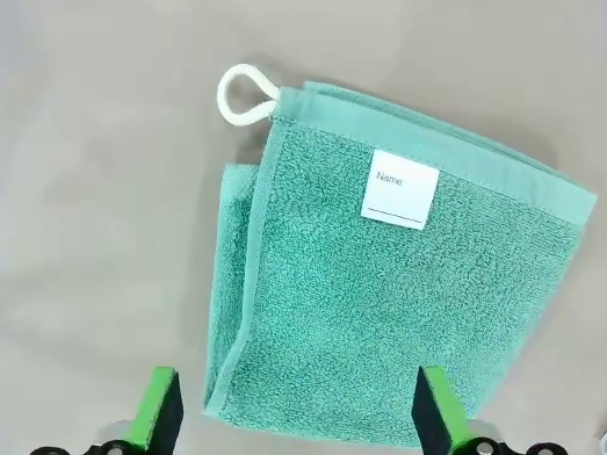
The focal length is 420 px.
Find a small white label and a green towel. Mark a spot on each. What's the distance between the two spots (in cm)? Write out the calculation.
Small white label: at (399, 189), depth ≈ 18.8 cm
Green towel: at (400, 290), depth ≈ 20.6 cm
Offset across the image ≈ 4.8 cm
Depth offset = 20.6 - 18.8 = 1.8 cm
Straight-line distance = √(offset across the image² + depth offset²) = √(4.8² + 1.8²) = 5.1 cm
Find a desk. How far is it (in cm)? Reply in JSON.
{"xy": [65, 185], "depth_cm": 22.3}
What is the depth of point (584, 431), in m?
0.272
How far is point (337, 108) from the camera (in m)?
0.179
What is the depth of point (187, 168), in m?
0.214
